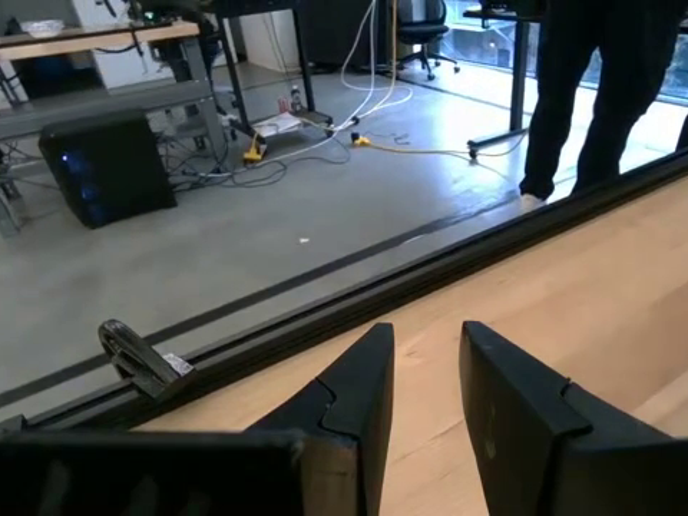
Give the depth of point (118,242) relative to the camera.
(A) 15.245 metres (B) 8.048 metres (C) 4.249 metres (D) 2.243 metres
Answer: (D) 2.243 metres
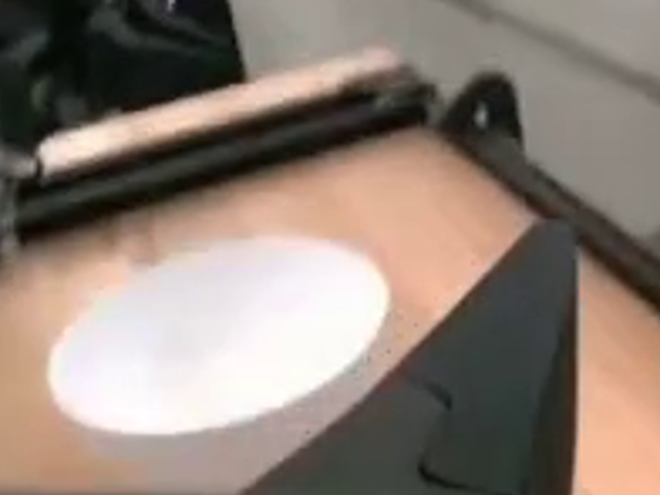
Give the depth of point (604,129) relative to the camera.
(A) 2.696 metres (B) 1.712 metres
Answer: (A) 2.696 metres
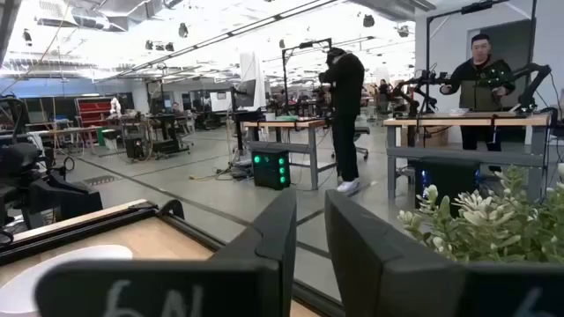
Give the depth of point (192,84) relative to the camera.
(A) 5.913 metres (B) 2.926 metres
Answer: (A) 5.913 metres
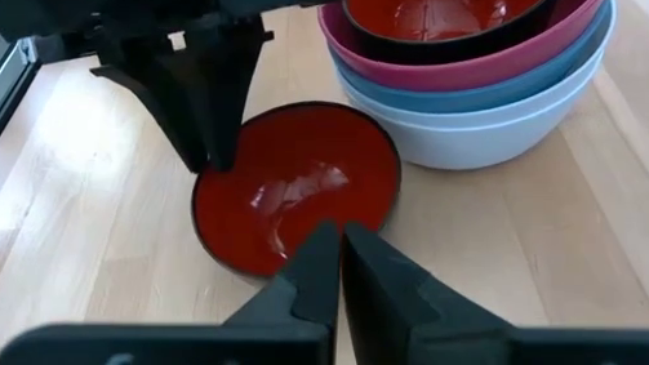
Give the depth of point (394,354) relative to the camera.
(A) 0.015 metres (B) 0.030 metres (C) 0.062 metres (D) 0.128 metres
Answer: (C) 0.062 metres
